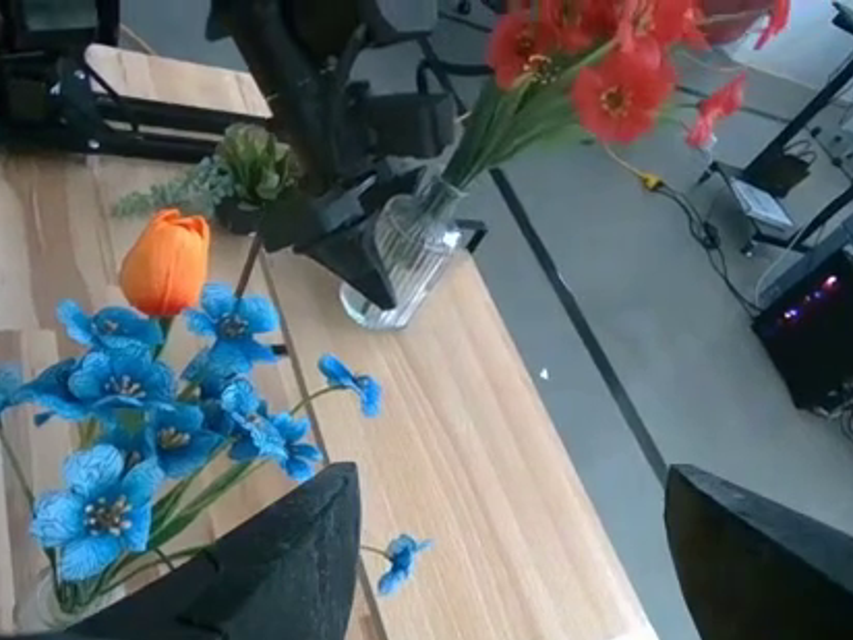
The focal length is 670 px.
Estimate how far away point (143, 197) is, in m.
0.673
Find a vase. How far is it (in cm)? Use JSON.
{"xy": [413, 230], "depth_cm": 47.3}
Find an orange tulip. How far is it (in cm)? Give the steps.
Position in the image: (164, 268)
Opposite edges: (164, 210), (164, 315)
Apparent size = 315 − 210 = 105 px
Physical size ≈ 4.3 cm
Depth = focal length × physical size ÷ apparent size = 670 × 4.3 ÷ 105 = 27.4 cm
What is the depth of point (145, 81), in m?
0.766
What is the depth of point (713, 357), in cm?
269.3
